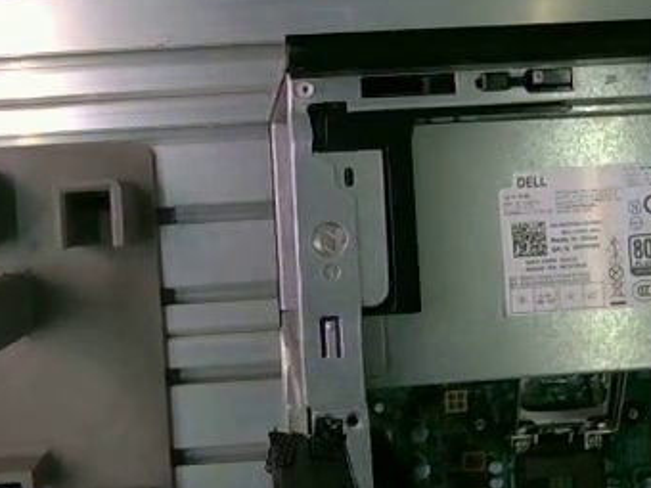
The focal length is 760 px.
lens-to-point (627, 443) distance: 0.385 m
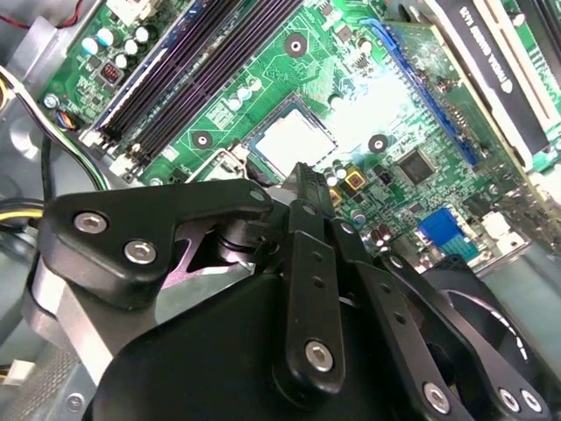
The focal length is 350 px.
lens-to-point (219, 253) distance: 0.114 m
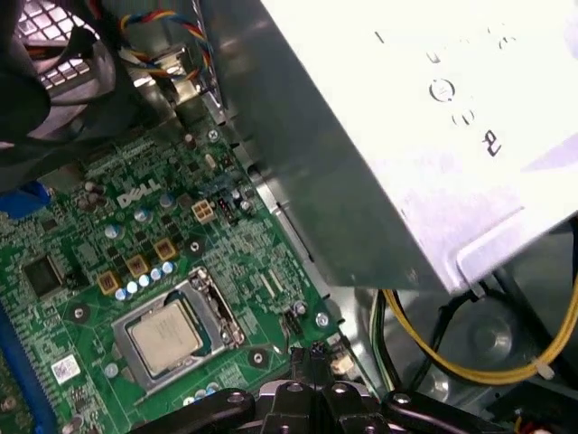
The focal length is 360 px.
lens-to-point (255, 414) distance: 0.100 m
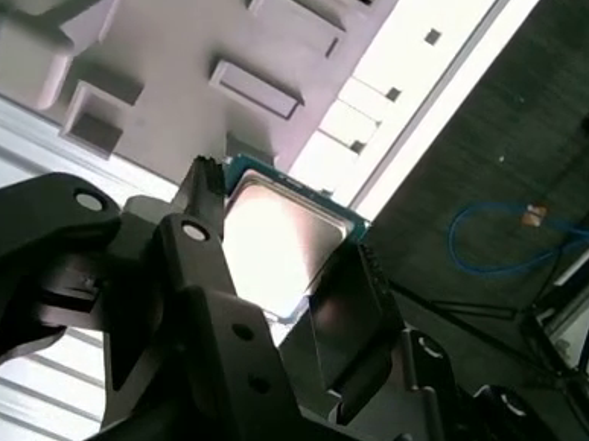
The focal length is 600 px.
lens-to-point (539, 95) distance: 1.286 m
